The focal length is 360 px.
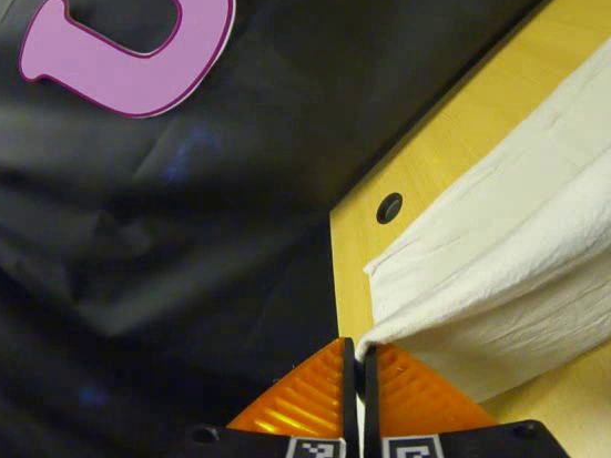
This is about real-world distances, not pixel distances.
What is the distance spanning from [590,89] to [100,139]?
0.632 meters

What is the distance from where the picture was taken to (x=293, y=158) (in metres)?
0.532

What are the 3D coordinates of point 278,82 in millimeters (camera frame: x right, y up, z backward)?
(-41, 220, -438)

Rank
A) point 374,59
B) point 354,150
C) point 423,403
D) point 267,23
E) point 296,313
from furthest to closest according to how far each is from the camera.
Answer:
point 296,313, point 354,150, point 374,59, point 267,23, point 423,403

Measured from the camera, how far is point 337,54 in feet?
1.390

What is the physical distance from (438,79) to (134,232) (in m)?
0.562

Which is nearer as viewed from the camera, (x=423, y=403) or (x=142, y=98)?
(x=423, y=403)

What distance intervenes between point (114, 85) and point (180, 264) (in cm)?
34.8

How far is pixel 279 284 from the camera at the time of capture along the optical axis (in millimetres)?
688

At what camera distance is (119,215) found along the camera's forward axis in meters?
0.520

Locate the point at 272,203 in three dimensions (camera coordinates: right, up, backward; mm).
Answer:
(-56, 47, -583)

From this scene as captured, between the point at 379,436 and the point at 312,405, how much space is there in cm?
2.3

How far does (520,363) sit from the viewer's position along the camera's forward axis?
172 mm

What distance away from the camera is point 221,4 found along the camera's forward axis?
34.6 centimetres

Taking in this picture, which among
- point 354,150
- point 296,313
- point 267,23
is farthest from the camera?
point 296,313

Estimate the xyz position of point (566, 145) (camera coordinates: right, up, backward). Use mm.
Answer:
(258, 89, -275)

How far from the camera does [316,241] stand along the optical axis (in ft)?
2.143

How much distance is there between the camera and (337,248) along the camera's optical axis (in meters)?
0.592

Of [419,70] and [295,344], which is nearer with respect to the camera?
[419,70]

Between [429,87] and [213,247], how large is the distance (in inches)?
18.32

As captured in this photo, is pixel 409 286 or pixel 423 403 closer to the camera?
pixel 423 403

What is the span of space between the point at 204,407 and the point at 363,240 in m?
0.507

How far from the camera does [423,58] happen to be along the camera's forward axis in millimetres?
444
